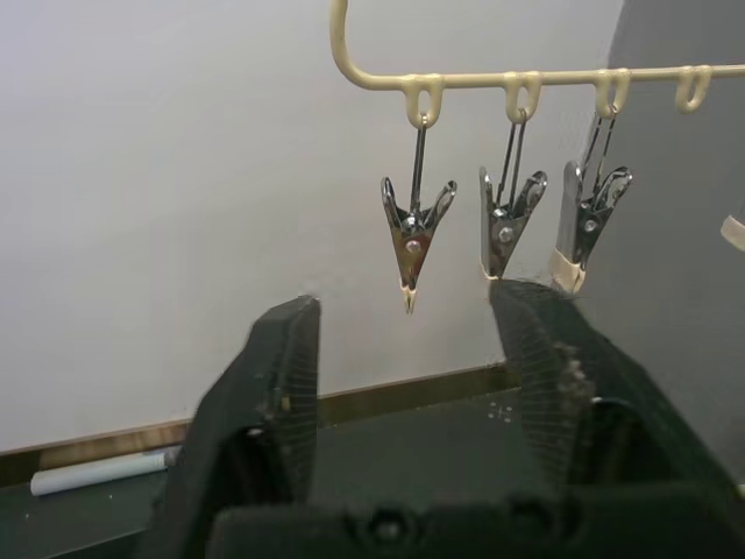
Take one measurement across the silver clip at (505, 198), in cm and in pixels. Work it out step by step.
True span ≈ 2.8 cm
Opposite edges: (481, 199), (542, 197)
Apparent span = √((542 − 481)² + (199 − 197)²) = 61 px
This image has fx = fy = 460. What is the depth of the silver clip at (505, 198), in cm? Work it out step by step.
Distance from the camera = focal length × true span ÷ apparent span = 460 × 2.8 ÷ 61 = 21.1 cm
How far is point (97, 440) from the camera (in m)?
0.956
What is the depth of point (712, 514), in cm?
5.1
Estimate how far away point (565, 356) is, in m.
0.071
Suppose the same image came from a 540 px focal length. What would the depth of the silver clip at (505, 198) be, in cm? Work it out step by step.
Distance from the camera = focal length × true span ÷ apparent span = 540 × 2.8 ÷ 61 = 24.8 cm
